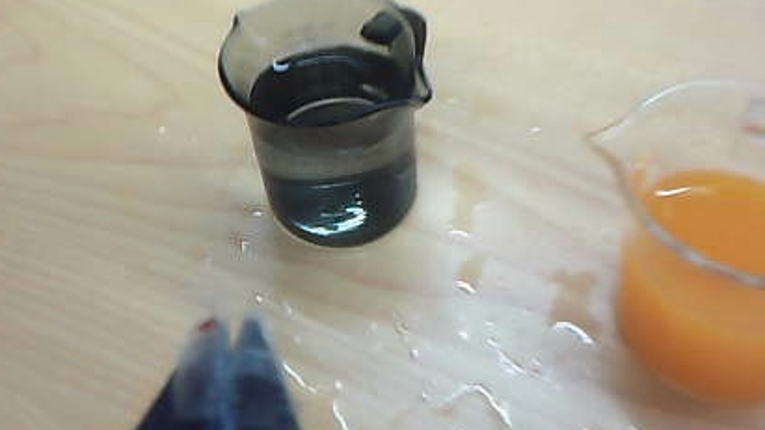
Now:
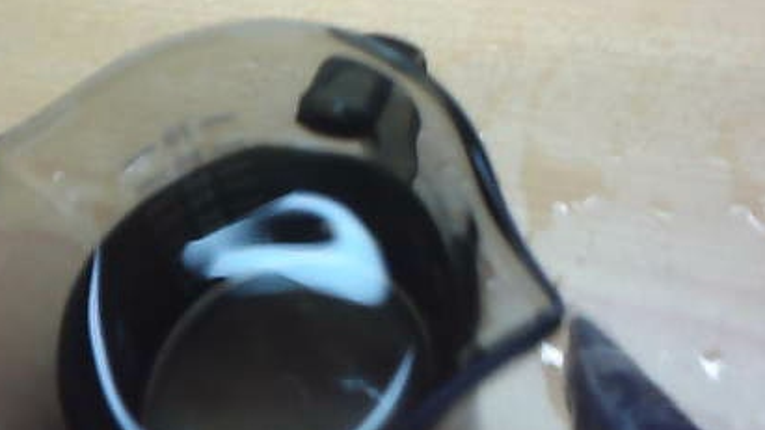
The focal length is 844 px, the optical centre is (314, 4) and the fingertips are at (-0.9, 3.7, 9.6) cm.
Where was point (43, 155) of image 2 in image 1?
[256, 24]
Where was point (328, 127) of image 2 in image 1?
[371, 38]
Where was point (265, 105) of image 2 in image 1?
[348, 24]
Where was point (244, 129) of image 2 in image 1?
[337, 31]
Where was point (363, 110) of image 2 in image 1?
[387, 34]
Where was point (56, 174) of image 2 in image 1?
[260, 32]
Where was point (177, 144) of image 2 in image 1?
[308, 31]
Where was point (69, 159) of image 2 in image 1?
[266, 28]
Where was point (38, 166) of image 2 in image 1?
[254, 27]
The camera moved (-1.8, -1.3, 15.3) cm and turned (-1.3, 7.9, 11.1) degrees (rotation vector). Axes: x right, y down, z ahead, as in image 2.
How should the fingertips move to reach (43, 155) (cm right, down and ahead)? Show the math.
Same point in image 1: (256, 24)
Lens distortion: small
With the camera's turn undone = (256, 24) rotated by (1.3, -7.9, -11.1) degrees = (141, 28)
Parallax in y = 28 - 155 = -127 px
Pixels from centre = 28 - 4 = 24 px
Depth = (focal length * move down - pixels from centre * move ahead) / parallax = (844 * (-1.3) - 24 * 15.3) / (-127) = (-1097.2 - 367.2) / (-127) = -1464.4 / (-127) = 11.5 cm
Right of the camera = (x - centre x) * depth / focal length = (43 - 314) * 11.5 / 844 = -3.7 cm
Down from the camera = (y - centre y) * depth / focal length = (155 - 4) * 11.5 / 844 = 2.1 cm
Offset = (right, down, depth) - fingertips = (-3.7, 2.1, 11.5) - (-0.9, 3.7, 9.6) = (-2.8, -1.6, 1.9) cm
Between the fingers? no
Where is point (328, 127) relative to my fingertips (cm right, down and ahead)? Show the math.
Same point in image 1: (371, 38)
Lens distortion: small
With the camera's turn undone = (371, 38) rotated by (1.3, -7.9, -11.1) degrees = (259, 19)
Parallax in y = 19 - 127 = -108 px
Pixels from centre = 19 - 4 = 15 px
Depth = (focal length * move down - pixels from centre * move ahead) / parallax = (844 * (-1.3) - 15 * 15.3) / (-108) = (-1097.2 - 229.5) / (-108) = -1326.7 / (-108) = 12.3 cm
Right of the camera = (x - centre x) * depth / focal length = (328 - 314) * 12.3 / 844 = 0.2 cm
Down from the camera = (y - centre y) * depth / focal length = (127 - 4) * 12.3 / 844 = 1.8 cm
Offset = (right, down, depth) - fingertips = (0.2, 1.8, 12.3) - (-0.9, 3.7, 9.6) = (1.1, -1.9, 2.7) cm
Between the fingers? no
